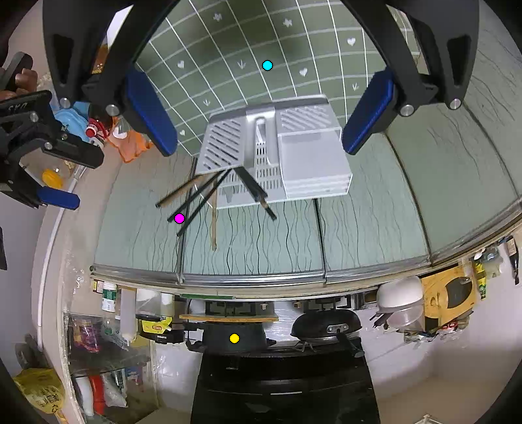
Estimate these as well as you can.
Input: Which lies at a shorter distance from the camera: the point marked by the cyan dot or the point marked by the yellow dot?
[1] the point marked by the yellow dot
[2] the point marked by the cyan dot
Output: 2
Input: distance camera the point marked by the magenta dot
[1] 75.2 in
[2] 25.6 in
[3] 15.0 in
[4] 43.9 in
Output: 2
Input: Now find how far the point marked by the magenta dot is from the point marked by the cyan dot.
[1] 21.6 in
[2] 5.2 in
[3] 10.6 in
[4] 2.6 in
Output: 1
